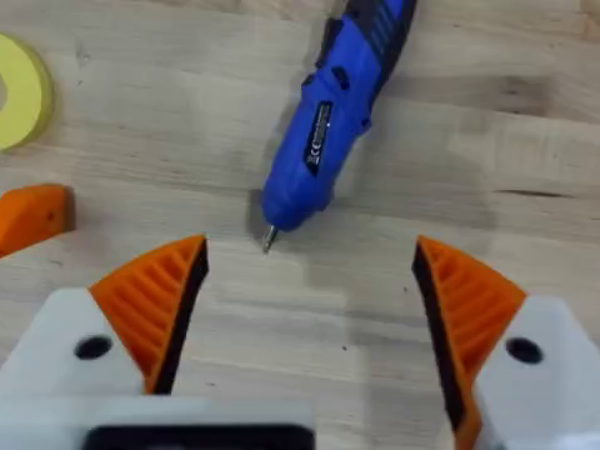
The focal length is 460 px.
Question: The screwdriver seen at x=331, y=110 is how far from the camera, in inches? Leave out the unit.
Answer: 12.2

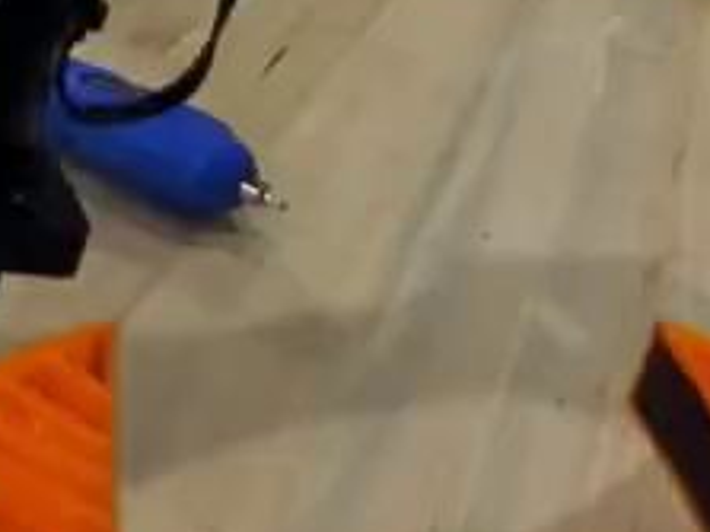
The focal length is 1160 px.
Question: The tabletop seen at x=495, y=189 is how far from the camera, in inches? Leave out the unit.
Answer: 23.8

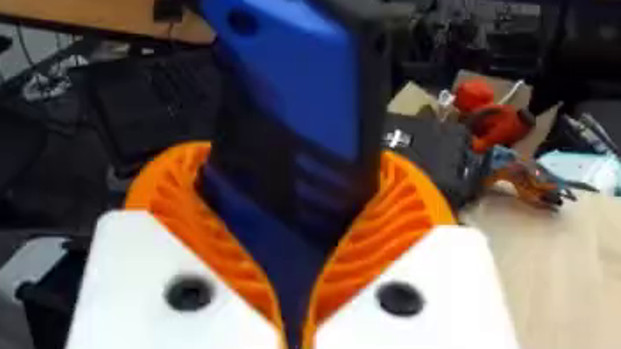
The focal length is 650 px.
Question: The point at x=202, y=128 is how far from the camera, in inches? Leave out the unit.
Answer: 38.0

